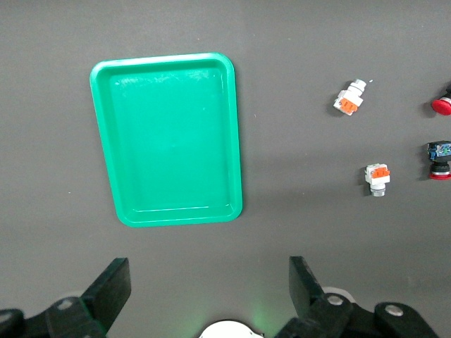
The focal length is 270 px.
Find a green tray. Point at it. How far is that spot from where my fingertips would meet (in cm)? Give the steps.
Where the fingertips would meet: pixel (210, 275), depth ≈ 16.4 cm
Green tray: pixel (166, 108), depth ≈ 53.3 cm
Ahead = object depth - fingertip depth = 53.3 - 16.4 = 36.9 cm
Right of the fingertips ≈ -10.9 cm
Down from the fingertips ≈ -18.6 cm
Total distance = √(ahead² + right² + down²) = √(36.9² + (-10.9)² + (-18.6)²) = 42.7 cm
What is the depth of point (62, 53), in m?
0.505
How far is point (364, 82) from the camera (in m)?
0.521
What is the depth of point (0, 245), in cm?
62.2
